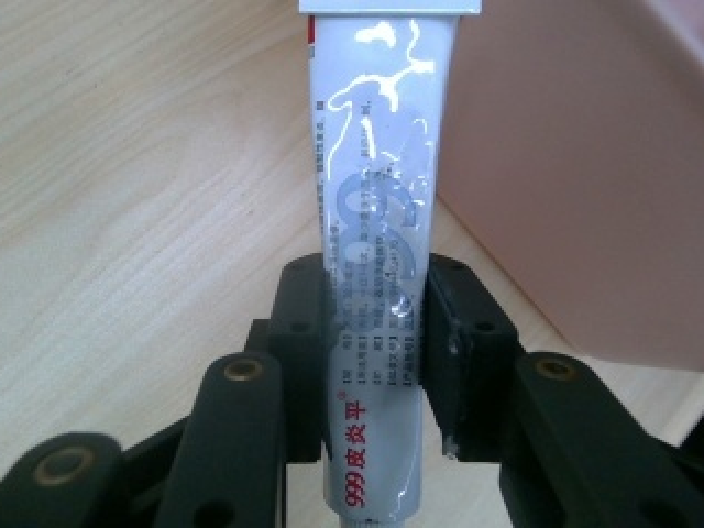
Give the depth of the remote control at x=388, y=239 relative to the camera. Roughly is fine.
The camera can't see the remote control from here.

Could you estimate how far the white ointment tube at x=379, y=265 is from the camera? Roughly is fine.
9 cm

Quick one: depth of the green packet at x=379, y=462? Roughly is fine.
I don't see any green packet in this image.

